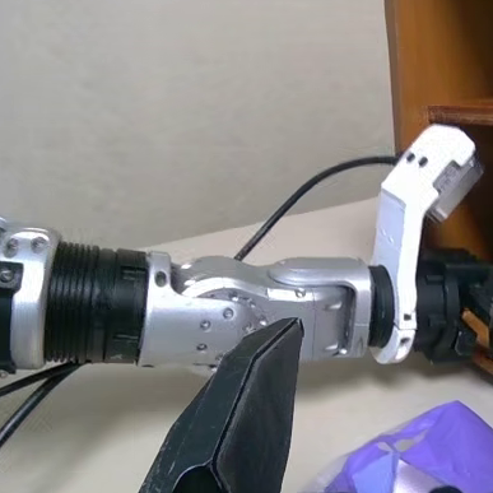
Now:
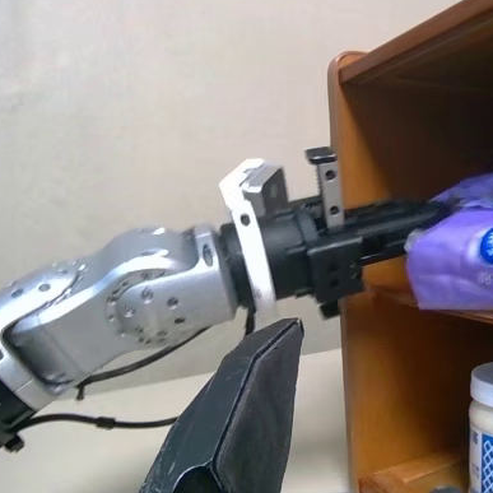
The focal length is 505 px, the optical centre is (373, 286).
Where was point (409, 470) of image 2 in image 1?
hidden
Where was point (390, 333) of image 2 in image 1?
hidden
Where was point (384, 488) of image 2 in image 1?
hidden
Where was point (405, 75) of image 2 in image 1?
out of view
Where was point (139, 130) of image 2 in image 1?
out of view
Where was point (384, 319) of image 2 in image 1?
hidden
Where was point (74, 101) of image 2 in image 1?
out of view
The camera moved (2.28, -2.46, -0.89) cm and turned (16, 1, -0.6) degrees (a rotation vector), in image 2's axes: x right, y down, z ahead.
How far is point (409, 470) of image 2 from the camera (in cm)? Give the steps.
In image 1: hidden, so can't triangulate
Estimated depth ≈ 36.2 cm
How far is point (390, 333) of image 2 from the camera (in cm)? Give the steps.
In image 1: hidden, so can't triangulate
Estimated depth ≈ 35.6 cm
